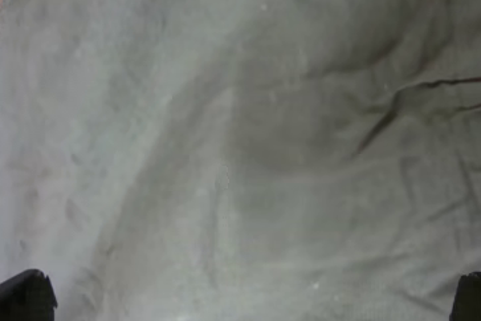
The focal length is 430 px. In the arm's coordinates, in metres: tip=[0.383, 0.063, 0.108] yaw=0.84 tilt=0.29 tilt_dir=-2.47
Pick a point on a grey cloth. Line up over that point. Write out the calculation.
Grey cloth: at (300, 105)
Where the gripper would land: (326, 121)
Offset right in the image ≈ -0.012 m
Offset up in the image ≈ 0.006 m
Image right, in the arm's axes = (cos(yaw), sin(yaw)) = (cos(0.84), sin(0.84)) = (0.667, 0.745)
Image up, in the arm's axes = (-sin(yaw), cos(yaw)) = (-0.745, 0.667)
Move = offset right * image right + offset up * image up = -0.012 * (0.667, 0.745) + 0.006 * (-0.745, 0.667) = (-0.012, -0.005) m
New position = tip + move = (0.383, 0.063) + (-0.012, -0.005) = (0.371, 0.058) m
Distance to move = sqrt((-0.012)^2 + (-0.005)^2) = 0.013 m
Lined up before moving (within 0.02 m)? 0.013 < 0.02, so yes
